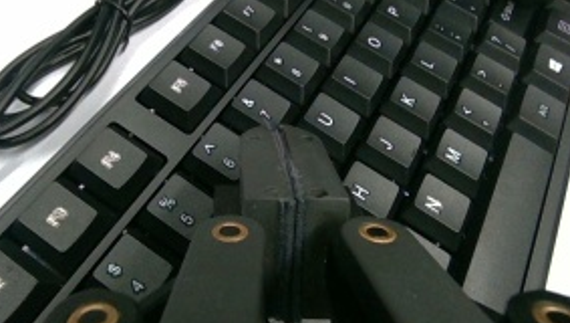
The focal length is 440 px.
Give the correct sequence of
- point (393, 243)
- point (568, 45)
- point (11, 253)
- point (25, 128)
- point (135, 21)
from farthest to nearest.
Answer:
point (568, 45), point (135, 21), point (25, 128), point (11, 253), point (393, 243)

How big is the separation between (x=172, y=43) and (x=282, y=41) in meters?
0.036

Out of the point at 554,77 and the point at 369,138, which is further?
the point at 554,77

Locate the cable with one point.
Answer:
(83,33)

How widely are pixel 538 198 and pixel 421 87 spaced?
47 mm

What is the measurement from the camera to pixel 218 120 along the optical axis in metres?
0.124

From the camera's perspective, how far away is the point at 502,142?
0.148m

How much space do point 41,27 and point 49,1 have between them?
1.3cm

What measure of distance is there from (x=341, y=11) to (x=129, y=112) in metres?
0.081

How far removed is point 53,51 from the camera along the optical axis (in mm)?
135

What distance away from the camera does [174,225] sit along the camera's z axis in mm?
105

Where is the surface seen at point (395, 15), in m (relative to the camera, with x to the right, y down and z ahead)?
(0.039, -0.053, 0.159)

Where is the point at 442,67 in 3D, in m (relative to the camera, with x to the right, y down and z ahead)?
(0.052, -0.032, 0.151)

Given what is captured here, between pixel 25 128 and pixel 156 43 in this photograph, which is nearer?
pixel 25 128

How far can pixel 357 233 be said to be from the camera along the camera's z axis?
0.233 ft

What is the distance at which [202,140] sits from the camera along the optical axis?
0.117 metres

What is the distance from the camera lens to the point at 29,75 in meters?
0.129

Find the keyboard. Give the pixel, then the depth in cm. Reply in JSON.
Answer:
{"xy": [373, 51], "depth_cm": 14.8}

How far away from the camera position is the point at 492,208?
0.132 metres
